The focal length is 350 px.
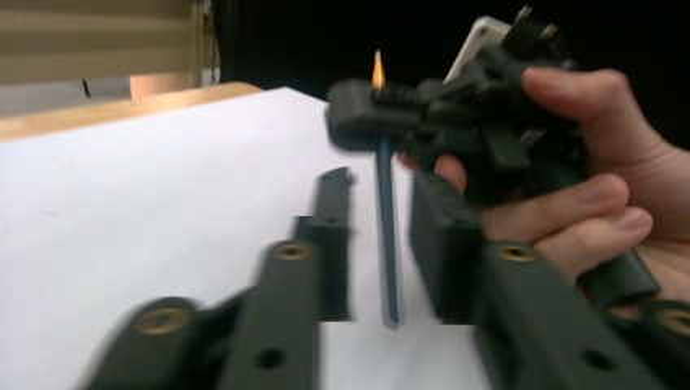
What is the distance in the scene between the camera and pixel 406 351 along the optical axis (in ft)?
0.68

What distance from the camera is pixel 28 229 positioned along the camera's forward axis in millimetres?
226

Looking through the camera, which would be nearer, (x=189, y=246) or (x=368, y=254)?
(x=189, y=246)

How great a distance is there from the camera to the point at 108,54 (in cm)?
141.5

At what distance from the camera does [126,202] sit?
26.8 cm

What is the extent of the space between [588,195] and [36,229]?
1.020ft

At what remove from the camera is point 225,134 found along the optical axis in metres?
0.40

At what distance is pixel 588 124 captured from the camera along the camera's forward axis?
0.15 m

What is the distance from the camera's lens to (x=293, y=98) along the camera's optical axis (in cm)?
55.4

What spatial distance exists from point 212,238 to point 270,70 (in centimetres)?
125.8

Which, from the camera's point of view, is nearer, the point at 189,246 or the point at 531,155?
the point at 531,155

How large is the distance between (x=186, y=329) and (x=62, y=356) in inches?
6.29

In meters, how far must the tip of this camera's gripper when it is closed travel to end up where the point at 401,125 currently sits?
0.06

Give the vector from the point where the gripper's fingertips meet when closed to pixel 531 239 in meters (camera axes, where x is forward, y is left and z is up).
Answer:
(0.046, -0.074, -0.018)

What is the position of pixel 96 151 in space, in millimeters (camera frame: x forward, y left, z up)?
(318, 224, 39)

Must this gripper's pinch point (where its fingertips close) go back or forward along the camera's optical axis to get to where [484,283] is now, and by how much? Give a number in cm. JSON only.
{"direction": "back", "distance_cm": 3.8}

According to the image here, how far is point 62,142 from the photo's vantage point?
0.32 metres

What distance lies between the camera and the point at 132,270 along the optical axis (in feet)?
0.71

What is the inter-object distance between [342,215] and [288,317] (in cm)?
3.6

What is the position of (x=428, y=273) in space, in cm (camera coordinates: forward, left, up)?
(9.2, -2.2, -2.1)

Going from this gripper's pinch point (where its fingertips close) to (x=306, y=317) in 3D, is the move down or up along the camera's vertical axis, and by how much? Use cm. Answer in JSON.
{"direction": "down", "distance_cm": 1.8}

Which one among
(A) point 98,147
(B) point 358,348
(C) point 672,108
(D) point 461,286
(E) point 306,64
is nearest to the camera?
(D) point 461,286

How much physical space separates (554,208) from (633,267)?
0.119 feet

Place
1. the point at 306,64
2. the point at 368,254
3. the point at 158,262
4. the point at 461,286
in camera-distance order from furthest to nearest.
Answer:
the point at 306,64, the point at 368,254, the point at 158,262, the point at 461,286

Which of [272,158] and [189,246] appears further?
[272,158]

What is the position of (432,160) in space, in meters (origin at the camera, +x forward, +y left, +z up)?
(0.166, -0.041, 0.016)

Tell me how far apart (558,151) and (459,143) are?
51mm
